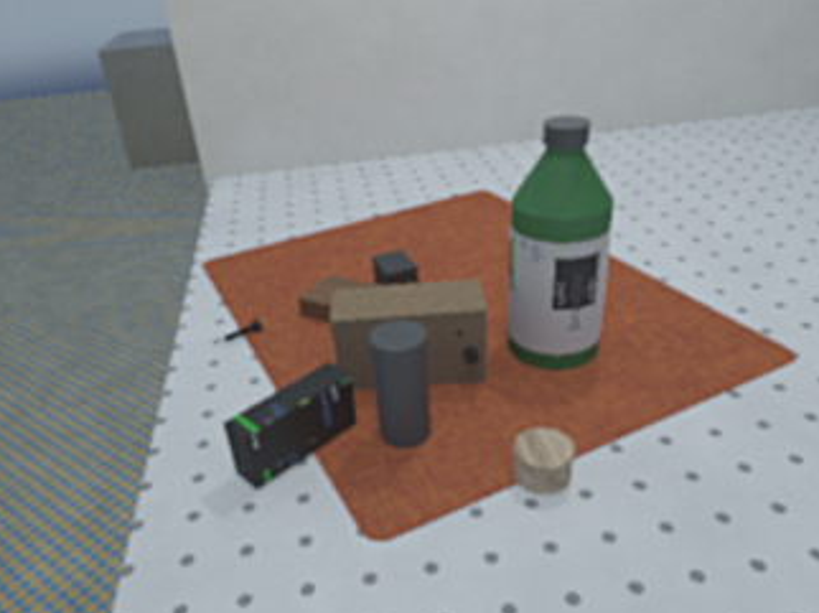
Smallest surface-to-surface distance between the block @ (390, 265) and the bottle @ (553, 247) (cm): 10.4 cm
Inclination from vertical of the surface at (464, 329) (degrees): 0°
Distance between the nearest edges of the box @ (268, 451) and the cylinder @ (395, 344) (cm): 1.7 cm
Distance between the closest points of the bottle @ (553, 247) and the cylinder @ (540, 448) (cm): 9.2 cm
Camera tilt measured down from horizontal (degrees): 30°
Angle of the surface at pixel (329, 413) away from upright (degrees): 0°
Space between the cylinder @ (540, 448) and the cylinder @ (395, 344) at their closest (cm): 6.0 cm
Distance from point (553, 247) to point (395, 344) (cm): 13.0 cm
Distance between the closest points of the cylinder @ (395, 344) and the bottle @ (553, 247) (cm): 9.7 cm
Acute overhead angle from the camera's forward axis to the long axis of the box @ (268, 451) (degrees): 46°
